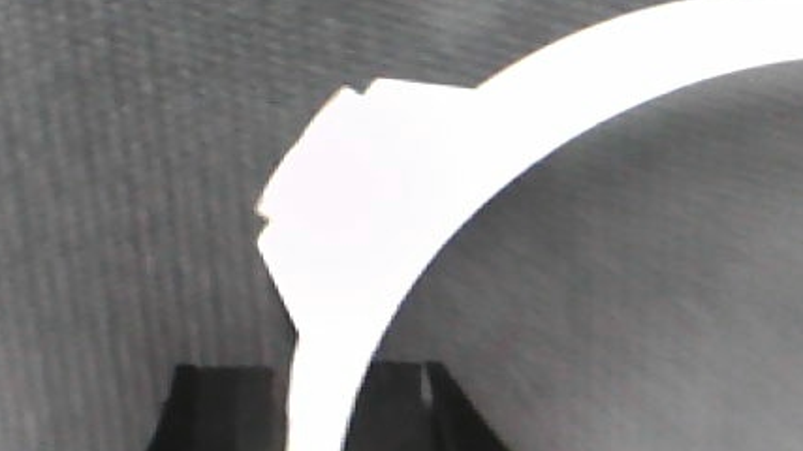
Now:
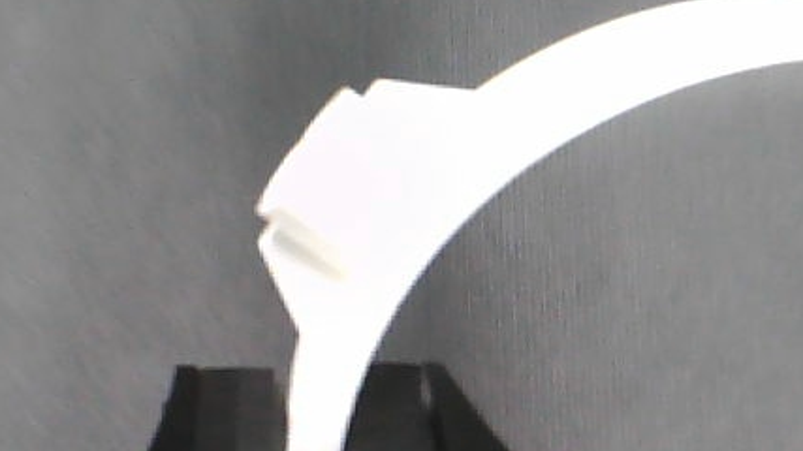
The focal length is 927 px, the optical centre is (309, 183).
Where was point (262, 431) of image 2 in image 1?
on the gripper
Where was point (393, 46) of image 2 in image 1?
[329, 33]
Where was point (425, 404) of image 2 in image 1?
on the gripper
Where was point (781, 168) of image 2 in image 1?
out of view
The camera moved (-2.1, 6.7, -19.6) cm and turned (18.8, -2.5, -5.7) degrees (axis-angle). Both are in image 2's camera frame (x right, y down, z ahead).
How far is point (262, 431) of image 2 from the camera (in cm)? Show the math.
In image 1: it moves with the camera, so can't triangulate
Depth by eye ≈ 10.3 cm
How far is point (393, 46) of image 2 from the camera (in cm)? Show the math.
In image 1: (329, 33)
Lens distortion: small
Corrected for the turn = (329, 33) rotated by (-18.8, 2.5, 5.7) degrees = (369, 344)
Disparity in y = 344 - 46 = 298 px
Pixels from centre = 344 - 183 = 161 px
Depth = (focal length * move down - pixels from centre * move ahead) / disparity = (927 * 6.7 - 161 * (-19.6)) / 298 = (6210.9 - (-3155.6)) / 298 = 9366.5 / 298 = 31.4 cm
